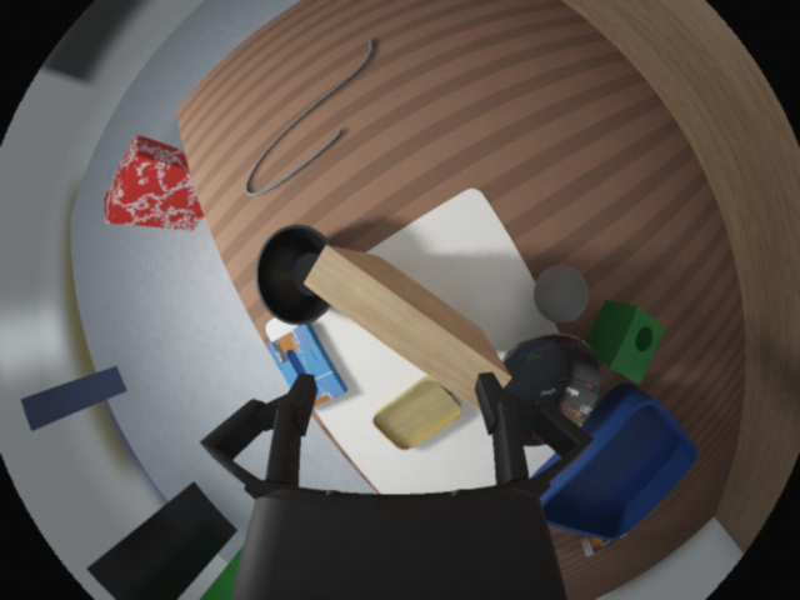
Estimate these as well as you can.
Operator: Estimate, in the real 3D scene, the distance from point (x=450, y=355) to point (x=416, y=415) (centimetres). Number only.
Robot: 18.0
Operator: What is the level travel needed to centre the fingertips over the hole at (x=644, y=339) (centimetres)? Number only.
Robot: 23.0
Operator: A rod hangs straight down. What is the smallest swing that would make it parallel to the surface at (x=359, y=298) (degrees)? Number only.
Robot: 90
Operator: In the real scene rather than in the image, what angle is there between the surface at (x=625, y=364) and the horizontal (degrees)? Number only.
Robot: 0
